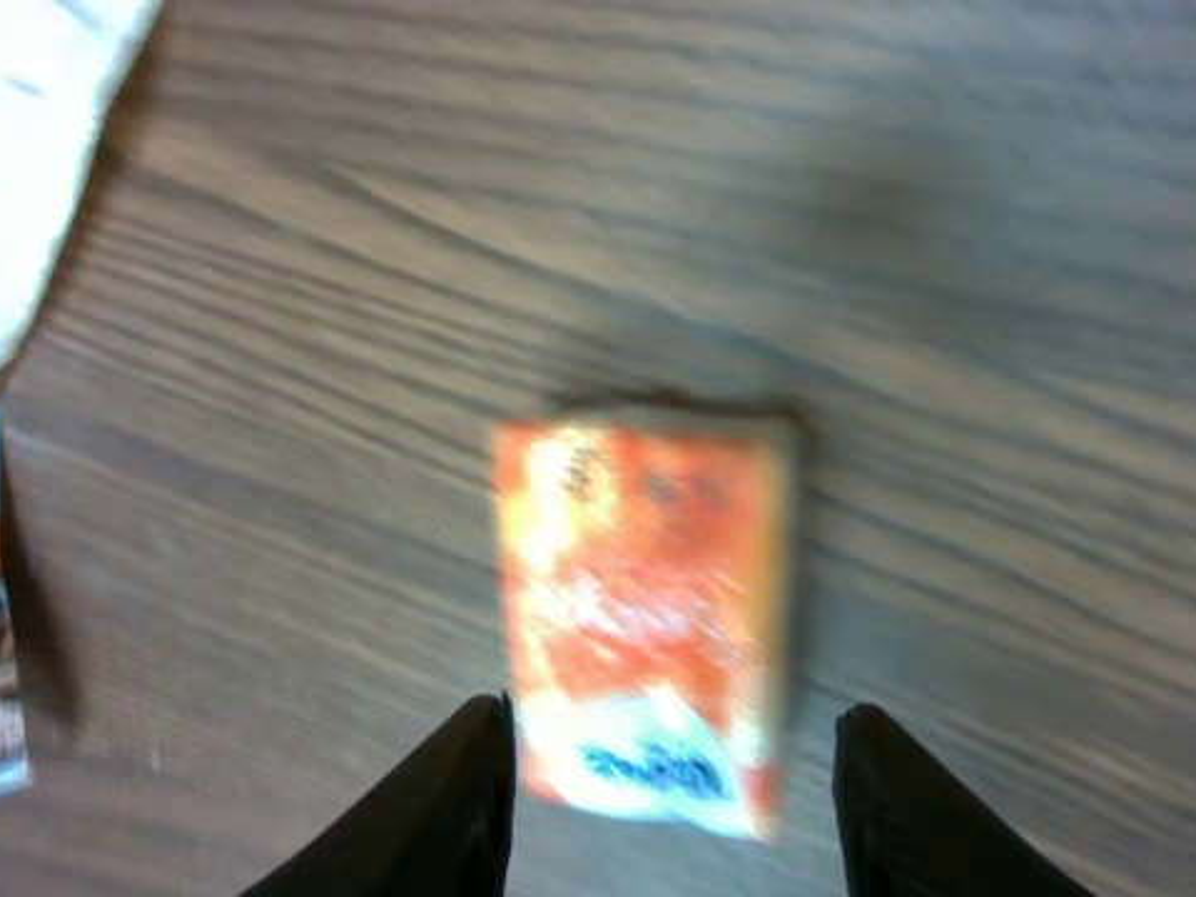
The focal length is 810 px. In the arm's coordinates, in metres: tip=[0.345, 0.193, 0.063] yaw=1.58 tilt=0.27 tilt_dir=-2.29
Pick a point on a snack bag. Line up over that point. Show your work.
Snack bag: pixel (644, 494)
Going straight down, the gripper lands at: (736, 589)
Error right in the picture ≈ -0.017 m
Error up in the picture ≈ 0.015 m
Picture right, in the arm's axes = (cos(yaw), sin(yaw)) = (cos(1.58), sin(1.58)) = (-0.009, 1.000)
Picture up, in the arm's axes = (-sin(yaw), cos(yaw)) = (-1.000, -0.009)
Move = error right × picture right + error up × picture up = -0.017 × (-0.009, 1.000) + 0.015 × (-1.000, -0.009) = (-0.015, -0.017) m
Target = tip + move = (0.345, 0.193) + (-0.015, -0.017) = (0.330, 0.176) m
Length of the move = √((-0.015)² + (-0.017)²) = 0.023 m
Lined up to begin with (within 0.02 m)? 0.023 ≥ 0.02, so no
